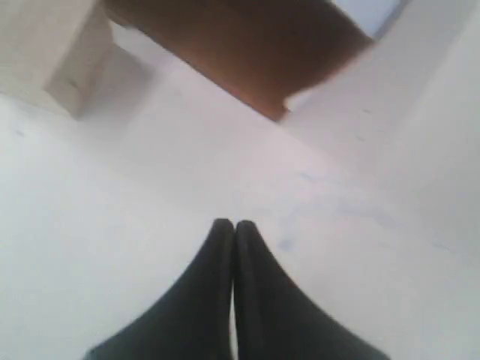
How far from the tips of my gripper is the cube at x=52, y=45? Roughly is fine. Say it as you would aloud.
sixteen centimetres

